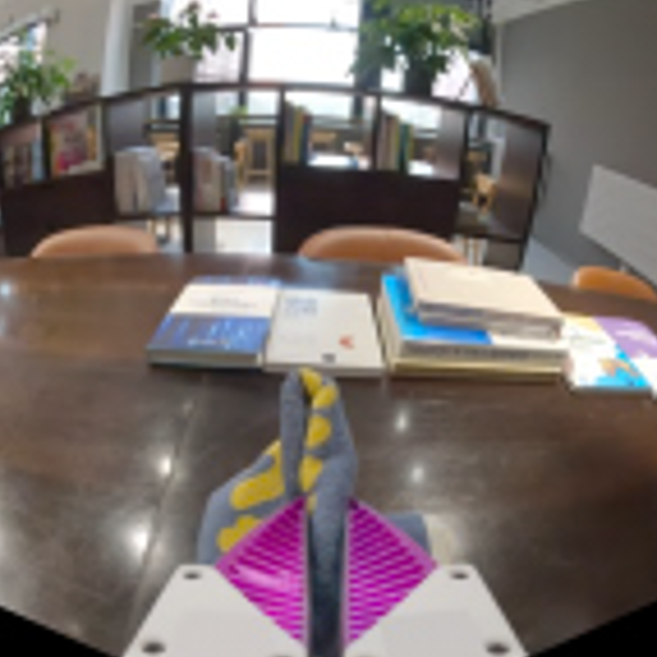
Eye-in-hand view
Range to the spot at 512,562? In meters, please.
0.279
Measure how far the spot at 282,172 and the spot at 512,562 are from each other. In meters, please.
1.485
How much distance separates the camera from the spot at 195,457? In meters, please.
0.367
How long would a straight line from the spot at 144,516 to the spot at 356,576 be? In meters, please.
0.284
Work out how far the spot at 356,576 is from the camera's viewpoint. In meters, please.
0.092
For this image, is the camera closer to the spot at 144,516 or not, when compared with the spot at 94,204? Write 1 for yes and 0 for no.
1
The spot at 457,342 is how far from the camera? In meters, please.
0.499
